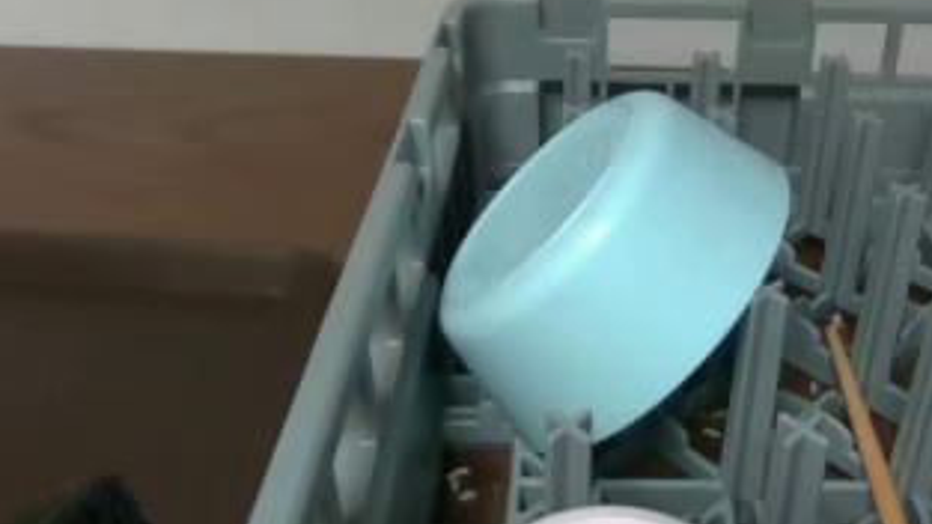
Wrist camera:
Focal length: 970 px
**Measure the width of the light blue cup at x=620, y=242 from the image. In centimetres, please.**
roughly 10.2 centimetres

